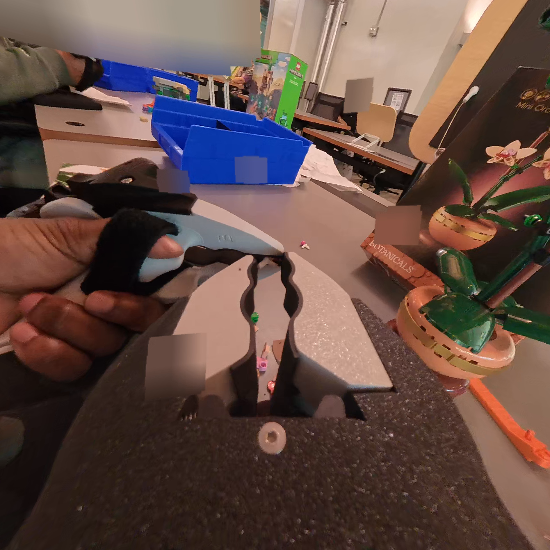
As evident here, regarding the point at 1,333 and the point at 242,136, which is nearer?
the point at 1,333

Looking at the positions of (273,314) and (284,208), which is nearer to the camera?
(273,314)

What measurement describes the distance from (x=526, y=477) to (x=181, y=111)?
2.432ft

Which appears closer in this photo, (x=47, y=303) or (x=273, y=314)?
(x=47, y=303)

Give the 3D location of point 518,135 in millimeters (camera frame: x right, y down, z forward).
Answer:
(262, -150, 254)

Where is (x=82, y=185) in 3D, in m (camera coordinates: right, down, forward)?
(-0.105, -0.048, 0.127)

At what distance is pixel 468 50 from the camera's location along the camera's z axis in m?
0.35

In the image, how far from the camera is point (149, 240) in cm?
11.4

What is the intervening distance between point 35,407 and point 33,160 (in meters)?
0.82

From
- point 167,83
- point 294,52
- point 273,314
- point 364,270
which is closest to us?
point 273,314

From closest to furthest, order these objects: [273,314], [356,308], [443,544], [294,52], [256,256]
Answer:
1. [443,544]
2. [356,308]
3. [256,256]
4. [273,314]
5. [294,52]

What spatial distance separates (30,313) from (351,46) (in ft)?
21.11

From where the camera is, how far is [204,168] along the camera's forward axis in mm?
439

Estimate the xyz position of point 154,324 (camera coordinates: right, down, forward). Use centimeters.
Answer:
(-4.2, 1.7, 8.1)

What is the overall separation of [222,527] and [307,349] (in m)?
0.04

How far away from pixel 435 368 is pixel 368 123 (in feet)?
7.26

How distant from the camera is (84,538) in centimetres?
3.7

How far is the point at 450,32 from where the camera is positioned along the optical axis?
11.396 ft

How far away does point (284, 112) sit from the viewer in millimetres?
880

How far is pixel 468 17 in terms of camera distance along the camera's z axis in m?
3.42

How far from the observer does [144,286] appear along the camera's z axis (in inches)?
5.03

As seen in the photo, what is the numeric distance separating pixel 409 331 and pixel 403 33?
581.1 cm

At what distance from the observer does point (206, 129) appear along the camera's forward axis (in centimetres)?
39.1
